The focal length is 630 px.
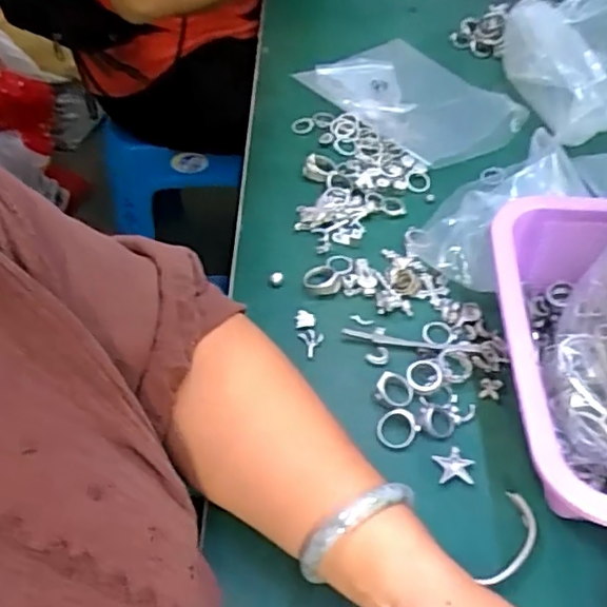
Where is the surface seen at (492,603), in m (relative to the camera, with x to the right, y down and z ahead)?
(0.082, 0.129, 0.273)

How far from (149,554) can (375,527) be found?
106 millimetres

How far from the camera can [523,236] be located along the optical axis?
1.431 ft

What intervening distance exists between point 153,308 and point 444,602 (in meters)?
0.19

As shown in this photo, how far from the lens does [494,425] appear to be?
40.8 centimetres

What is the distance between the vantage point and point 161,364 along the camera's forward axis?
1.047 ft

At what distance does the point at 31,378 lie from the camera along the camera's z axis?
9.26 inches

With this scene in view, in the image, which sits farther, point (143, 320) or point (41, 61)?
point (41, 61)

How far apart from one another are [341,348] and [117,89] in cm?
54.3

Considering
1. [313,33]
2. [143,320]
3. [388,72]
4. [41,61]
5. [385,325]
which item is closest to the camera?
[143,320]

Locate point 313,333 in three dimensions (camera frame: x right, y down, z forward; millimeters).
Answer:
(7, 21, 447)

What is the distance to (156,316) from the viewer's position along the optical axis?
32.1 cm

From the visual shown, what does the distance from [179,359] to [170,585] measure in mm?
110

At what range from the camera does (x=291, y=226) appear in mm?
511

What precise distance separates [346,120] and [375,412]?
30.4 cm

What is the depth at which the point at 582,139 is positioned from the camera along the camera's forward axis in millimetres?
558

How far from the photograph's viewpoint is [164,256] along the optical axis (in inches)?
13.68

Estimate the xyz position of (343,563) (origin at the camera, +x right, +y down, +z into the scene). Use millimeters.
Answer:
(19, 124, 302)

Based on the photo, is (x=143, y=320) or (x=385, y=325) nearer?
(x=143, y=320)

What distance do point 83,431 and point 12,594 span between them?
0.219 ft

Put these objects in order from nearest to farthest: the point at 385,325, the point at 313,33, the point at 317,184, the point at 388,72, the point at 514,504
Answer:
the point at 514,504, the point at 385,325, the point at 317,184, the point at 388,72, the point at 313,33

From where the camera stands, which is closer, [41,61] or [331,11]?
[331,11]

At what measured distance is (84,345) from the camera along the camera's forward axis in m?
0.26
